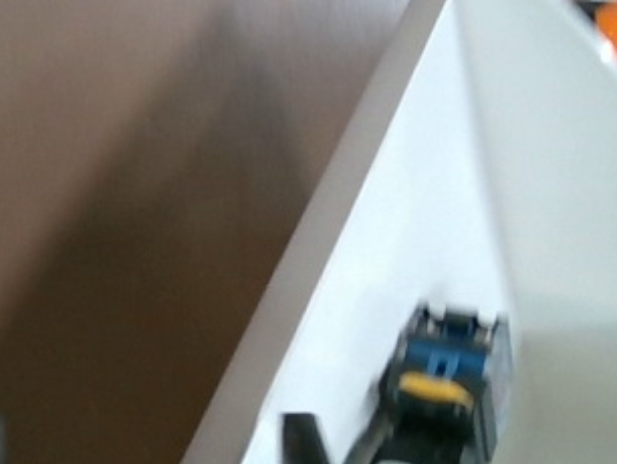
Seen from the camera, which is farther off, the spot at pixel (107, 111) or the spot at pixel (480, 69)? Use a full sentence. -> Ranking the spot at pixel (107, 111) and the spot at pixel (480, 69) by depth, the farther comes out as the spot at pixel (480, 69).
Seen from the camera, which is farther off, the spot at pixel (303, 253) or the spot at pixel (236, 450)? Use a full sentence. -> Ranking the spot at pixel (303, 253) and the spot at pixel (236, 450) by depth, the farther comes out as the spot at pixel (303, 253).
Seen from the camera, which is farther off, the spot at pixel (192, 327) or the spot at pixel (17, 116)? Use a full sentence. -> Ranking the spot at pixel (192, 327) and the spot at pixel (17, 116) by depth, the farther comes out as the spot at pixel (192, 327).
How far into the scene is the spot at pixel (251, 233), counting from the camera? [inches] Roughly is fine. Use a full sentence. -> From the viewpoint of this photo, the spot at pixel (251, 233) is 12 inches away.
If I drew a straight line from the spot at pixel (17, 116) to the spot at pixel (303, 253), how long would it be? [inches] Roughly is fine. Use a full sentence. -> The spot at pixel (17, 116) and the spot at pixel (303, 253) sit about 3 inches from each other.
